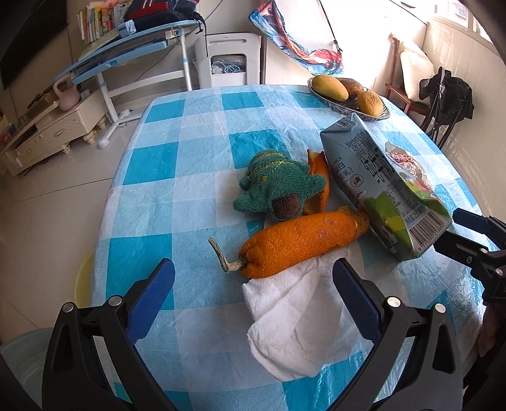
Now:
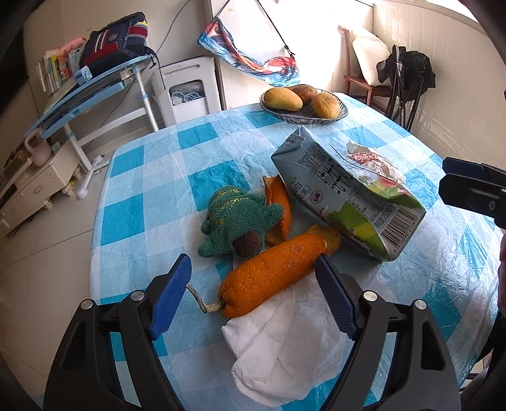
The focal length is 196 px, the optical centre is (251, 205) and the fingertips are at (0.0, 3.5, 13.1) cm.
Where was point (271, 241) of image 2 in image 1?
[306, 211]
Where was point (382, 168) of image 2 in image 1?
[415, 171]
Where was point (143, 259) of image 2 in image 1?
[168, 204]
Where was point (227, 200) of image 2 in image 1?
[273, 161]
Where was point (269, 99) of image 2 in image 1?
[317, 84]
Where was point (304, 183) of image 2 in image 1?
[347, 165]
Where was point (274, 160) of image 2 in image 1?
[322, 136]
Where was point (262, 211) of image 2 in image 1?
[306, 178]
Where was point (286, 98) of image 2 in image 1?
[334, 86]
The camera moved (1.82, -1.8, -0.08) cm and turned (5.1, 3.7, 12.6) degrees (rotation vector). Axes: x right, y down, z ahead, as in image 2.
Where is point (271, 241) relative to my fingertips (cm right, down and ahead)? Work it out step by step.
Match in image 1: (306, 211)
Lens distortion: small
Without the rotation = (306, 211) rotated by (-5.1, -3.7, -12.6) degrees = (295, 218)
Parallax in x = 295 − 271 = 24 px
Pixels from centre = 295 − 251 = 44 px
Depth = (focal length × move right − pixels from centre × move ahead) / parallax = (196 × 1.82 − 44 × (-0.08)) / 24 = (356.72 − (-3.52)) / 24 = 360.24 / 24 = 15.0 cm
Right of the camera = (x − centre x) × depth / focal length = (271 − 251) × 15.0 / 196 = 1.5 cm
Down from the camera = (y − centre y) × depth / focal length = (241 − 205) × 15.0 / 196 = 2.8 cm
Offset = (right, down, depth) − fingertips = (1.5, 2.8, 15.0) − (0.0, 3.5, 13.1) = (1.5, -0.7, 1.9) cm
Between the fingers? no
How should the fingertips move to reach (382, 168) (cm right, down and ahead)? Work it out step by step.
Match in image 1: (415, 171)
Lens distortion: too large to triangulate
Estimated depth ≈ 14.6 cm
Right of the camera ≈ 11.8 cm
Down from the camera ≈ -3.3 cm
Offset = (right, down, depth) − fingertips = (11.8, -3.3, 14.6) − (0.0, 3.5, 13.1) = (11.8, -6.8, 1.5) cm
Between the fingers? no
